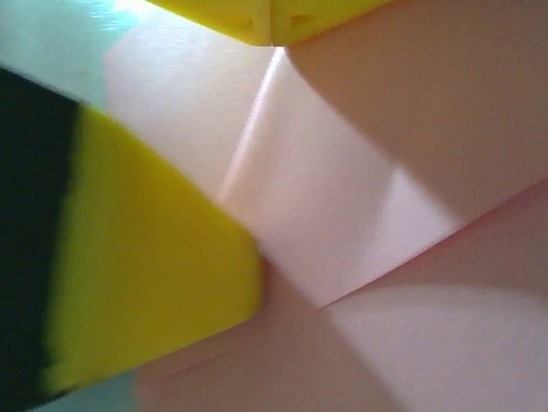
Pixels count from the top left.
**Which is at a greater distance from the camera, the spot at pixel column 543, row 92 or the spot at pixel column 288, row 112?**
The spot at pixel column 288, row 112

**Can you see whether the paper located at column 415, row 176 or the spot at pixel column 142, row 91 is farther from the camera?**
The spot at pixel column 142, row 91

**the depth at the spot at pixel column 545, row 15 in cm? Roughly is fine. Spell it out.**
Six centimetres

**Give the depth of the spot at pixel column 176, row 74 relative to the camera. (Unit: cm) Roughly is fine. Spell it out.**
Eleven centimetres

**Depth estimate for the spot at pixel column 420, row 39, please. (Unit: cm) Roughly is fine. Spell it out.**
Eight centimetres

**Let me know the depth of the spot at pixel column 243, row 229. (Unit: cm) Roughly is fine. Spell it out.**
Eight centimetres

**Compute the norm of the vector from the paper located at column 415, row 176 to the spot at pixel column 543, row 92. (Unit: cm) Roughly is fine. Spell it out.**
Two centimetres

